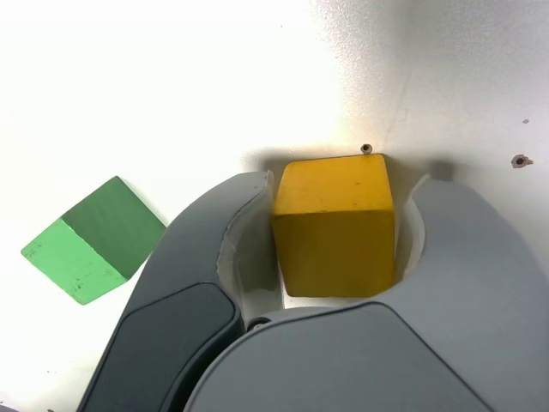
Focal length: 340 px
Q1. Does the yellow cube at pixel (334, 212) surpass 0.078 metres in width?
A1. no

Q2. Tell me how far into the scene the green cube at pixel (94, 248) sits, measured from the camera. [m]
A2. 0.145 metres

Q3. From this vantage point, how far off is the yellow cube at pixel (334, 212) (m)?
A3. 0.108 metres

